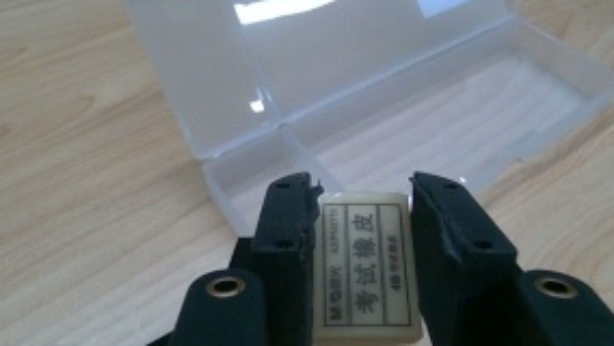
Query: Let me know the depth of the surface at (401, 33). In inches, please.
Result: 9.8 in
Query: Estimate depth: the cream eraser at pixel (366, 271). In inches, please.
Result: 3.8 in
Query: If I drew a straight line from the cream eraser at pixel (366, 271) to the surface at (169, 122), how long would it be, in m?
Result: 0.175 m
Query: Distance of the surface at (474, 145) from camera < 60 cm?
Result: Yes
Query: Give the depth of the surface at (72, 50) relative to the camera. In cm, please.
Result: 27.8 cm
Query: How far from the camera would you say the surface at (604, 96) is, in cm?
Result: 25.0 cm
